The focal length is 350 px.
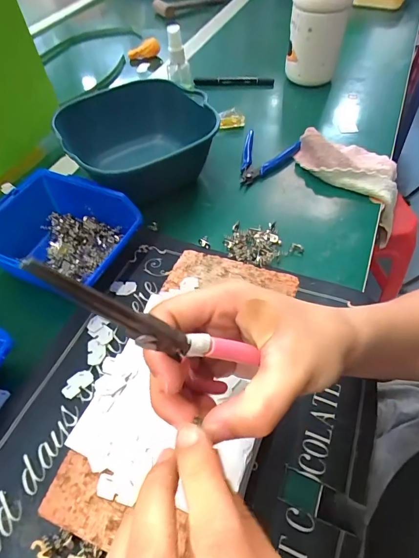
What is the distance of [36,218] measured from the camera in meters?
0.40

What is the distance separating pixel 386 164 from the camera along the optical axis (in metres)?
0.48

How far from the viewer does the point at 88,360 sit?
316 mm

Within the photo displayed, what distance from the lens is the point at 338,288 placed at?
0.35 metres

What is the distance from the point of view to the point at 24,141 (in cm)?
57.4

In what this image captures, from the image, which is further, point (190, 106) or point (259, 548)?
point (190, 106)

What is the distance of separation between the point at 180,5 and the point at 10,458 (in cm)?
98.1

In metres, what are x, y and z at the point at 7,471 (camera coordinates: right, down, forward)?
(-0.152, 0.145, 0.266)

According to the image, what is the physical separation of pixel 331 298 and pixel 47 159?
524 mm

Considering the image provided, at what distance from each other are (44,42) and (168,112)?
1617mm

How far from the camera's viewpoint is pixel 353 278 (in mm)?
362

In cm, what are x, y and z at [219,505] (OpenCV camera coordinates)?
(0.4, 7.6, 11.9)

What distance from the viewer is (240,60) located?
109.5 centimetres

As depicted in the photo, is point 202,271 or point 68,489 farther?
point 202,271

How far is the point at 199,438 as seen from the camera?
0.14 meters

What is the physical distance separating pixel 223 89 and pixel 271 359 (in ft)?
1.97

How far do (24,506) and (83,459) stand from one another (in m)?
0.07

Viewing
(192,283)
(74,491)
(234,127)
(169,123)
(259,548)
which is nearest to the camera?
(259,548)

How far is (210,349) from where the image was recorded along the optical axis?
0.16 metres

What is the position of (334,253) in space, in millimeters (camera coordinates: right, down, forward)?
(138, -28, 391)

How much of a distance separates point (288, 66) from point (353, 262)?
42.5 cm

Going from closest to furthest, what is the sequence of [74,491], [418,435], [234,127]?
[74,491]
[418,435]
[234,127]

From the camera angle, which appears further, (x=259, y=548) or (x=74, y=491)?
(x=74, y=491)
